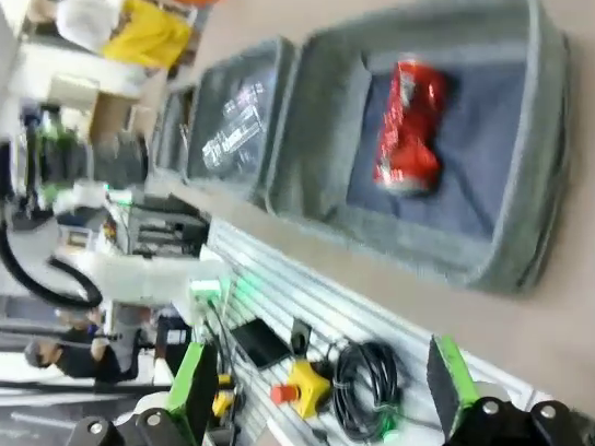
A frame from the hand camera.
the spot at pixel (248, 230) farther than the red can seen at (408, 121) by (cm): 31.9
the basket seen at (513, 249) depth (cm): 22.7
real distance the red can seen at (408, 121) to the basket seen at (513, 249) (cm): 16.6
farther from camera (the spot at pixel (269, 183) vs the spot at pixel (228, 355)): spot at pixel (228, 355)
